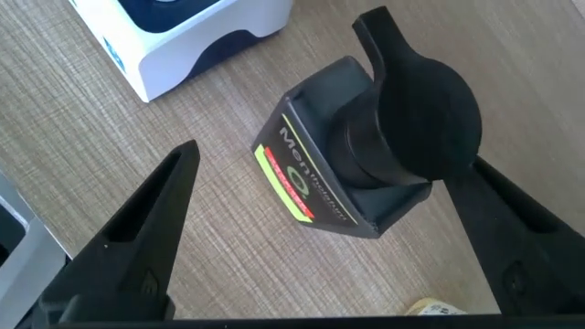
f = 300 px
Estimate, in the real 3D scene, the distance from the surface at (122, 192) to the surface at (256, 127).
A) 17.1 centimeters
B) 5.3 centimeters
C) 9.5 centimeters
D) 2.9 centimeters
C)

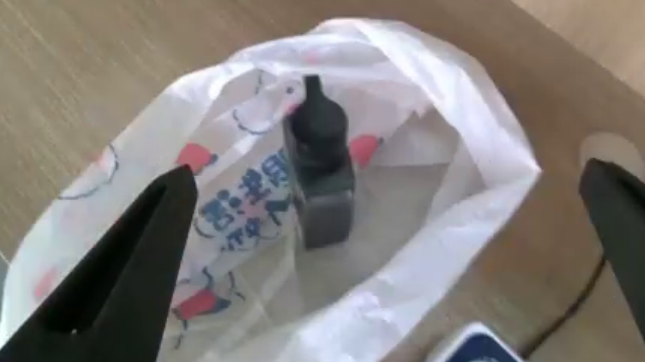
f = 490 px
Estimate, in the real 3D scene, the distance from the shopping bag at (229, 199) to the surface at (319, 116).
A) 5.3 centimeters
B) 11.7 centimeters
B)

